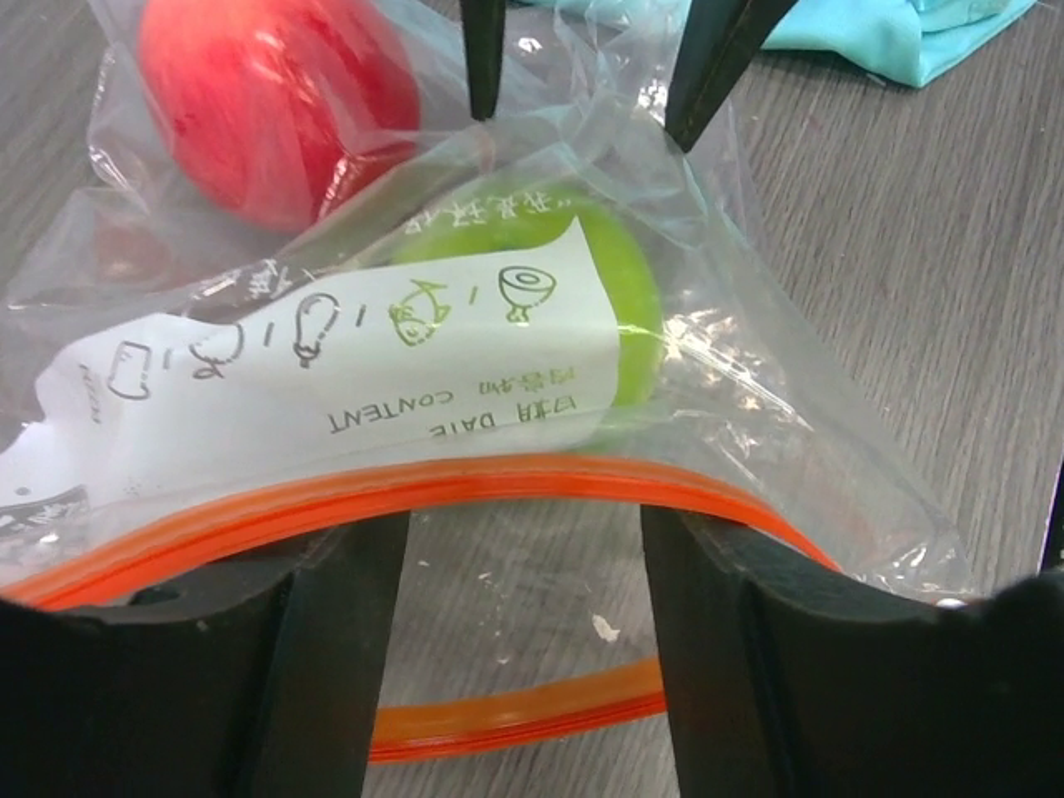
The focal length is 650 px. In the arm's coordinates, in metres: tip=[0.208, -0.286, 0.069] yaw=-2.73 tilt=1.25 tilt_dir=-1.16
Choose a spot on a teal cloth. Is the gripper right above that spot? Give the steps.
Teal cloth: at (903, 40)
Where the gripper would land: (522, 475)
Offset right in the image ≈ 0.139 m
Offset up in the image ≈ 0.173 m
Image right, in the arm's axes = (cos(yaw), sin(yaw)) = (cos(-2.73), sin(-2.73)) = (-0.916, -0.400)
Image up, in the arm's axes = (-sin(yaw), cos(yaw)) = (0.400, -0.916)
Move = offset right · image right + offset up · image up = 0.139 · (-0.916, -0.400) + 0.173 · (0.400, -0.916) = (-0.058, -0.214) m
New position = tip + move = (0.208, -0.286) + (-0.058, -0.214) = (0.150, -0.500) m
Distance to move = √((-0.058)² + (-0.214)²) = 0.222 m
Lined up (within 0.02 m)? 0.222 ≥ 0.02, so no
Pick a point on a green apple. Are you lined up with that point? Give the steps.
Green apple: at (522, 216)
Where the gripper would land: (522, 475)
Offset right in the image ≈ 0.000 m
Offset up in the image ≈ 0.040 m
Image right, in the arm's axes = (cos(yaw), sin(yaw)) = (cos(-2.73), sin(-2.73)) = (-0.916, -0.400)
Image up, in the arm's axes = (-sin(yaw), cos(yaw)) = (0.400, -0.916)
Move = offset right · image right + offset up · image up = 0.000 · (-0.916, -0.400) + 0.040 · (0.400, -0.916) = (0.016, -0.037) m
New position = tip + move = (0.208, -0.286) + (0.016, -0.037) = (0.224, -0.323) m
Distance to move = √(0.016² + (-0.037)²) = 0.040 m
Lined up (within 0.02 m)? 0.040 ≥ 0.02, so no
